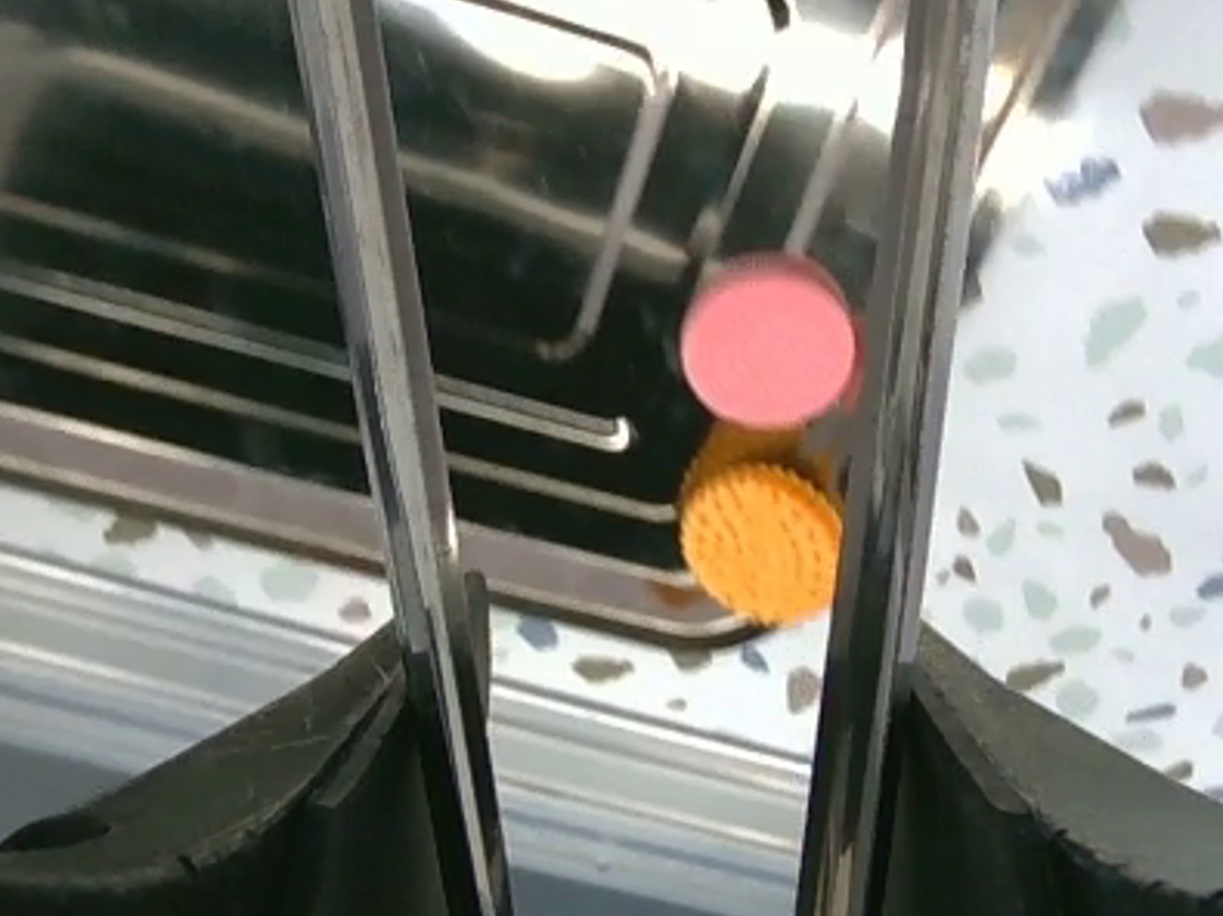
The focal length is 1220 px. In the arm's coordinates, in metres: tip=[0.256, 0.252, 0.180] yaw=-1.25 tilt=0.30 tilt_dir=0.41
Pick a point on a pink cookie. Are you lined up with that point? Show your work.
Pink cookie: at (766, 335)
Going straight down, the gripper lands at: (685, 149)
Offset right in the image ≈ 0.021 m
Offset up in the image ≈ -0.047 m
Image right, in the arm's axes = (cos(yaw), sin(yaw)) = (cos(-1.25), sin(-1.25)) = (0.315, -0.949)
Image up, in the arm's axes = (-sin(yaw), cos(yaw)) = (0.949, 0.315)
Move = offset right × image right + offset up × image up = 0.021 × (0.315, -0.949) + (-0.047) × (0.949, 0.315) = (-0.038, -0.035) m
Goal = tip + move = (0.256, 0.252) + (-0.038, -0.035) = (0.218, 0.217) m
Length of the move = √((-0.038)² + (-0.035)²) = 0.052 m
Lined up (within 0.02 m)? 0.052 ≥ 0.02, so no
